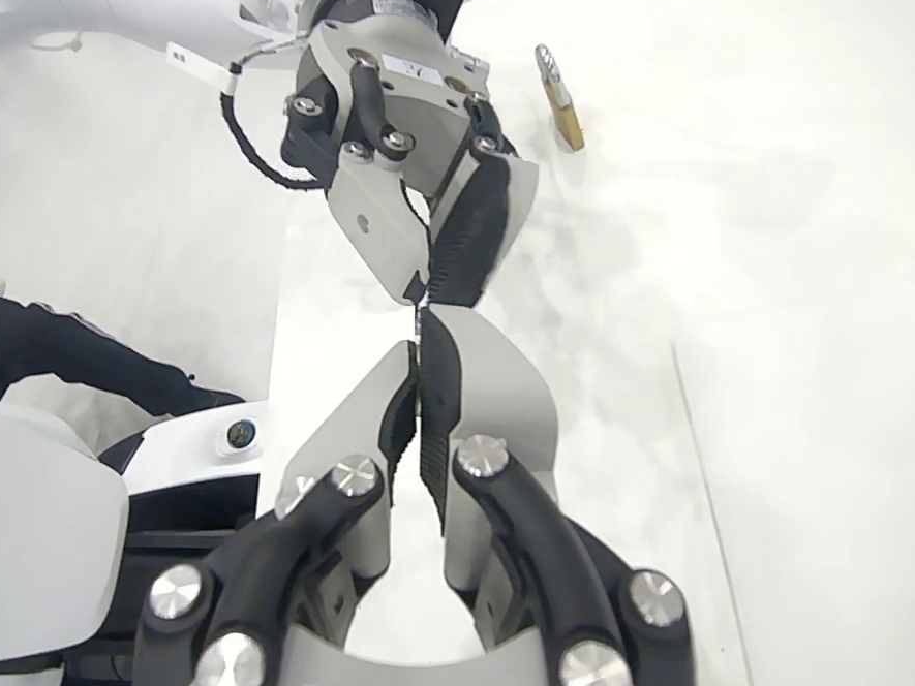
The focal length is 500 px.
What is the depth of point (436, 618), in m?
0.238
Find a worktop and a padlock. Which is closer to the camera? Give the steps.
Worktop: pixel (814, 181), depth ≈ 23.7 cm
Padlock: pixel (561, 117), depth ≈ 30.7 cm
Comparison: 23.7 < 30.7
Answer: worktop
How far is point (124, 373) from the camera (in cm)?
111.1
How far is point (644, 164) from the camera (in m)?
0.291
